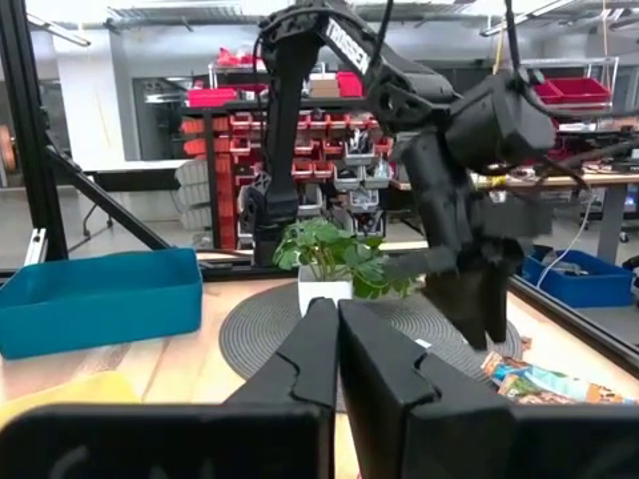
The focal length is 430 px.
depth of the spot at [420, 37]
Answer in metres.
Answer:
4.54
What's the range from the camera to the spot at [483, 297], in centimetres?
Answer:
40
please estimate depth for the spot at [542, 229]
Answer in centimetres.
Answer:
38
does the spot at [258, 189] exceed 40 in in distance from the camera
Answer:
No.
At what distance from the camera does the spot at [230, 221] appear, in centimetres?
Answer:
268
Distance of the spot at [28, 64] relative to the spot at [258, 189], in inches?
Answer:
15
